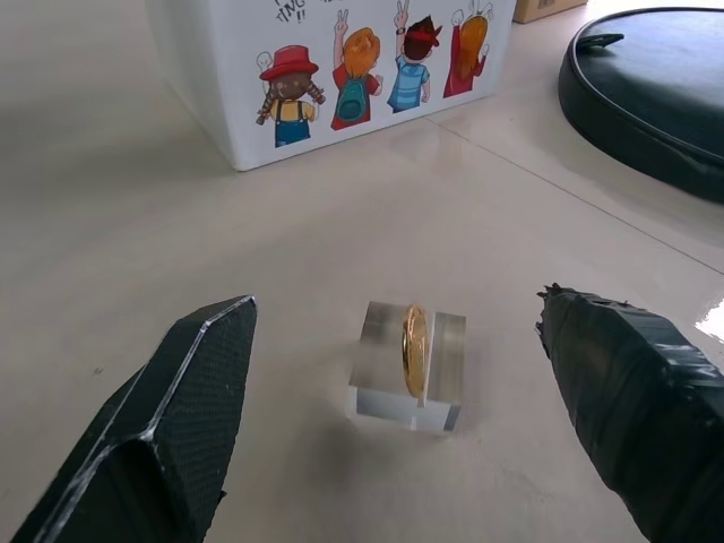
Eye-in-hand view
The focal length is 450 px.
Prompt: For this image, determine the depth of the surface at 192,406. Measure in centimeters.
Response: Approximately 6.8 cm

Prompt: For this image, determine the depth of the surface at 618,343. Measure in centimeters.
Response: Approximately 7.4 cm

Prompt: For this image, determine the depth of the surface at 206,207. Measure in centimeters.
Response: Approximately 21.3 cm

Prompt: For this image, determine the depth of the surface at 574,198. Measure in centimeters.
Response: Approximately 22.6 cm

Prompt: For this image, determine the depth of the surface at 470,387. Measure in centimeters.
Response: Approximately 14.7 cm

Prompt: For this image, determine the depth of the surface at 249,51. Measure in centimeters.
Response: Approximately 18.8 cm

